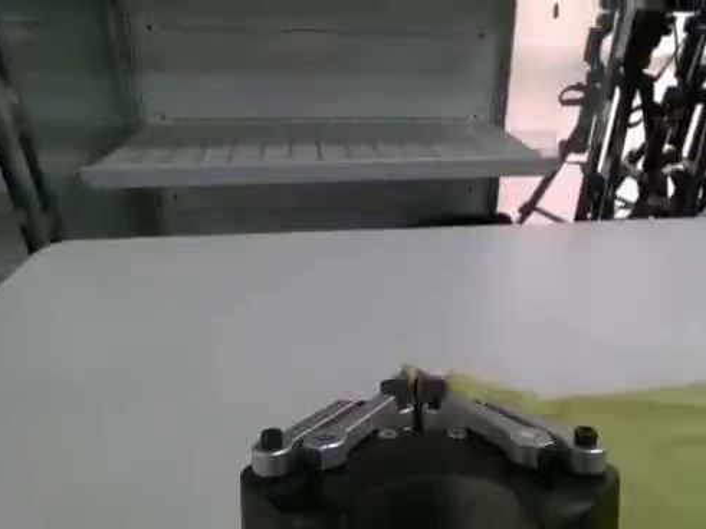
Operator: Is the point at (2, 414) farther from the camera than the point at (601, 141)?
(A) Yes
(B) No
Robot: (B)
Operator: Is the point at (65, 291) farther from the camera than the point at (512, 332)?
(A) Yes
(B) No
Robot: (A)
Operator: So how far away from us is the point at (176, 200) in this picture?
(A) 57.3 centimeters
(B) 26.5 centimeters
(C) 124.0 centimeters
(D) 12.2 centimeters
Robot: (C)
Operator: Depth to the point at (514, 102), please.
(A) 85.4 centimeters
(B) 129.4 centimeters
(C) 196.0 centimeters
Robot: (B)
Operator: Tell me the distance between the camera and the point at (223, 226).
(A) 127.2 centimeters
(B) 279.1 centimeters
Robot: (A)
